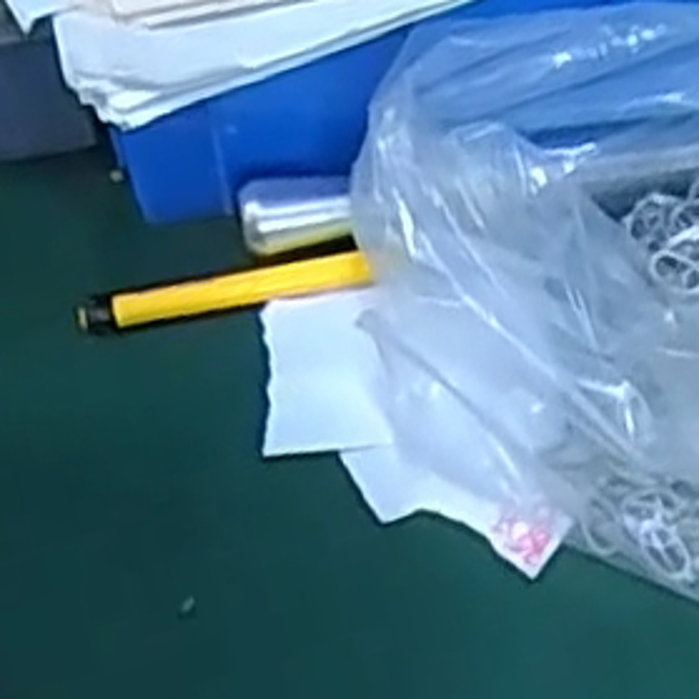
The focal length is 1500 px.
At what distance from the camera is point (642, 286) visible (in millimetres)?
390

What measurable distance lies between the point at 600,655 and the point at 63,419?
153mm

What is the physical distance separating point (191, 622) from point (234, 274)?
0.320 feet

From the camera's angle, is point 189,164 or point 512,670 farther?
point 189,164

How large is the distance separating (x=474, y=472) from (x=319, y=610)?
50 millimetres

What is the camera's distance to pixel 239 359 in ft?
1.339

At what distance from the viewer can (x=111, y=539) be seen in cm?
38.4

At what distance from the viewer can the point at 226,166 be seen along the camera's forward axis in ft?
1.446

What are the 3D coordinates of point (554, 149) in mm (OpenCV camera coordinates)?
(55, -54, 399)

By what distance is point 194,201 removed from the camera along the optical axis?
45.3 cm

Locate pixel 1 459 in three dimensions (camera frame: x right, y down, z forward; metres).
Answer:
(-0.089, 0.028, 0.409)

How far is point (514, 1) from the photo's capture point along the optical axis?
1.171ft

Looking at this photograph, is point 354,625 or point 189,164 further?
point 189,164

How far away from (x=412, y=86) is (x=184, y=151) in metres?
0.102

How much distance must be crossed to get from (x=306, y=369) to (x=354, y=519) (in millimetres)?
46

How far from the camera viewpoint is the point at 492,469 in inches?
15.07

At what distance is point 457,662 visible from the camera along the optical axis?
1.200ft

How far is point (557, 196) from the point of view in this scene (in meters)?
0.406

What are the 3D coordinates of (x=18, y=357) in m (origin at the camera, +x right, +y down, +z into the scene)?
(-0.089, 0.001, 0.422)

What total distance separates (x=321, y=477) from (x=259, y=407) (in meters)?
0.026
